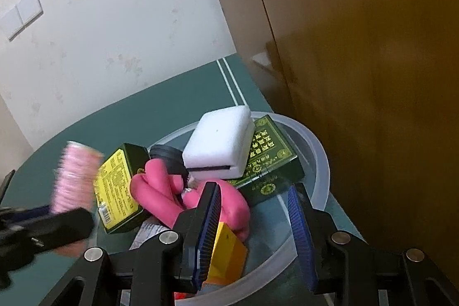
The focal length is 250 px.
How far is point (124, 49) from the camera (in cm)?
64.0
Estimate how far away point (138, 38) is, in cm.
63.8
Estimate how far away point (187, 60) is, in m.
0.707
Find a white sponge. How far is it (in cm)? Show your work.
Pixel: (218, 143)
Opposite edges: (186, 145), (251, 141)
Apparent span = √((251 − 186)² + (145 − 141)²) = 65 px
True span ≈ 5.6 cm
Depth = focal length × true span ÷ apparent span = 250 × 5.6 ÷ 65 = 21.5 cm
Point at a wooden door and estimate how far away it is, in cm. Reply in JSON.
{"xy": [436, 48], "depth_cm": 8.9}
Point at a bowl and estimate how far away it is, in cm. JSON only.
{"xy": [313, 148], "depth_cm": 20.2}
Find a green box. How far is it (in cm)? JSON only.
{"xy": [268, 160], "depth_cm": 20.5}
